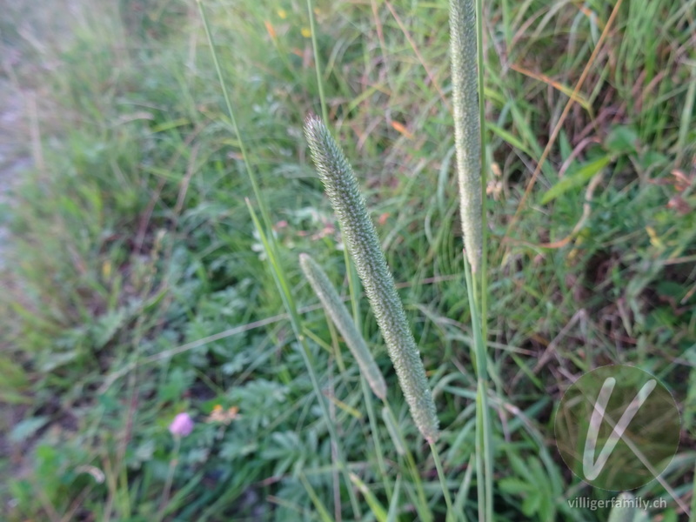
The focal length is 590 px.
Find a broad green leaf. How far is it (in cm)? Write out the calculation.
Location: (575, 178)
Endpoints: (541, 201), (610, 157)
Size in the image = √((610 − 541)² + (201 − 157)²) = 82 px
Actual size ≈ 5.0 cm
Distance = focal length × actual size / size in the image = 590 × 5.0 / 82 = 36.0 cm
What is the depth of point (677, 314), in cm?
35.5
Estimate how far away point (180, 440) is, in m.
0.435
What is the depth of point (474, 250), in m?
0.238
